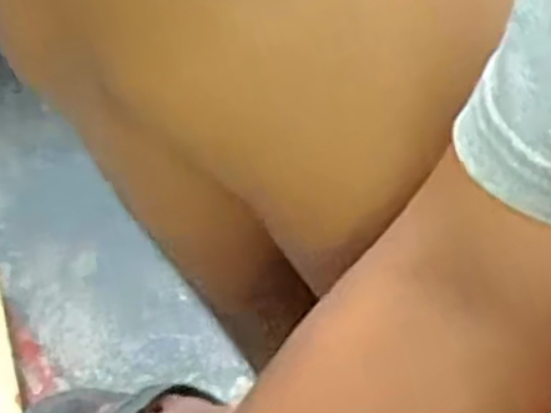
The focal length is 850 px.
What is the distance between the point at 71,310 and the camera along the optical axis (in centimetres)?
73.1

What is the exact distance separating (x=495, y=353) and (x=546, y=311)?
2.0 centimetres

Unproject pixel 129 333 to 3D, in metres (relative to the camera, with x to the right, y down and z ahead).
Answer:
(-0.126, 0.110, 0.718)

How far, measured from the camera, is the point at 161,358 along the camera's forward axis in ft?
2.31

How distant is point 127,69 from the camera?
32.7 centimetres

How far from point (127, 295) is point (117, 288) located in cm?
1.2

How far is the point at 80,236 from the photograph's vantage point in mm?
796

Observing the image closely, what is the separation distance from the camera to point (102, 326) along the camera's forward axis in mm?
722

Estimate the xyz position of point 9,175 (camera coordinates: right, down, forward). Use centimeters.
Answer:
(-27.2, -3.2, 85.2)

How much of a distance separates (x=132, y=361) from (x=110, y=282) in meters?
0.09

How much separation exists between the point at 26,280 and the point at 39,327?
0.203 feet

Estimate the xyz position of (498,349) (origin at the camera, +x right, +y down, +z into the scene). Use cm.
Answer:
(6.9, 4.5, 26.7)

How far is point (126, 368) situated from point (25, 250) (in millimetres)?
173

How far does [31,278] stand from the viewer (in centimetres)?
75.7

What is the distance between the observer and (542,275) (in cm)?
26.4

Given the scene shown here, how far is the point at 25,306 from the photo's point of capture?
73.0 centimetres

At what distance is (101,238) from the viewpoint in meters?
0.79
